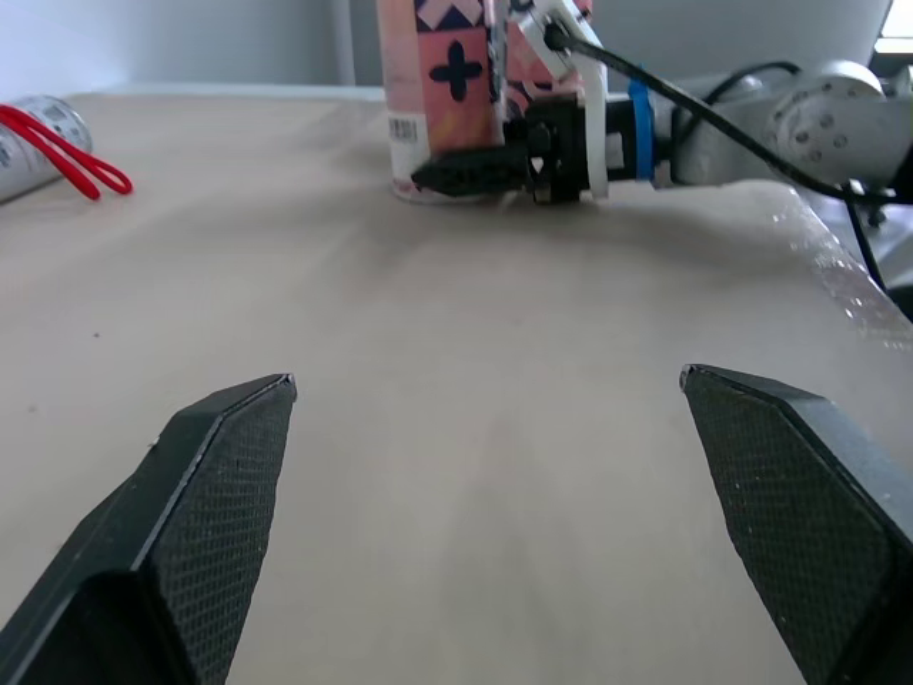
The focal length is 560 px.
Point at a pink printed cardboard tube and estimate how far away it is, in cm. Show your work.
Location: (438, 82)
Opposite edges: (387, 100), (495, 100)
Span in the image = 495 - 387 = 108 px
Actual span ≈ 6.7 cm
Depth = focal length × actual span / span in the image = 560 × 6.7 / 108 = 34.7 cm
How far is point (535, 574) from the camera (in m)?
0.142
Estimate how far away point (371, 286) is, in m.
0.275
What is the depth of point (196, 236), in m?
0.326
